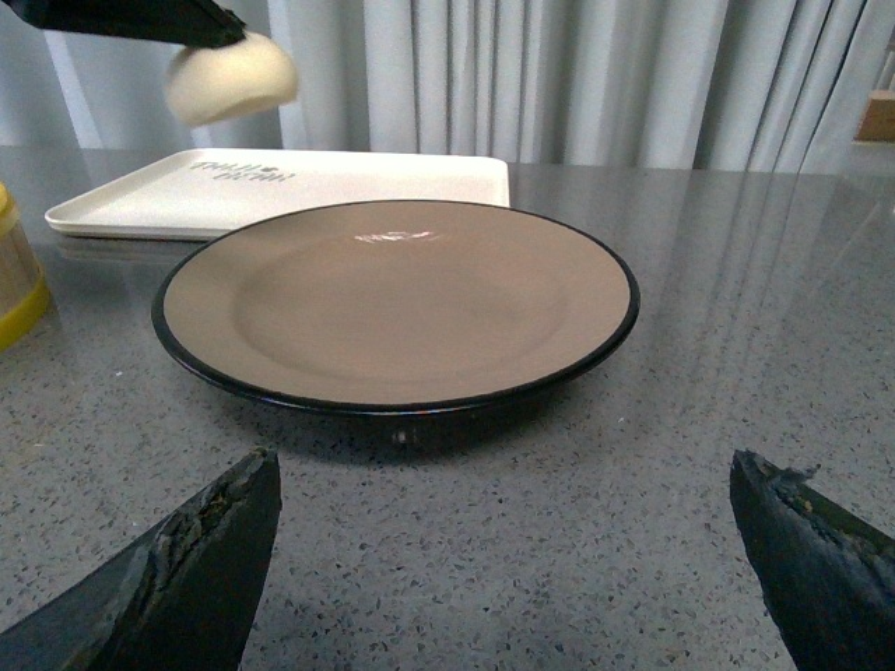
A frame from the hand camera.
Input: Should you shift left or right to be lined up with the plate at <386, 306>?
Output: left
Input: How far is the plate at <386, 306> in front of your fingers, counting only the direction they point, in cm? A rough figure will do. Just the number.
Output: 20
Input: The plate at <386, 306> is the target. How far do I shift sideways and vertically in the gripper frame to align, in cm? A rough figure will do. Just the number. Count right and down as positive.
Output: -4, 7
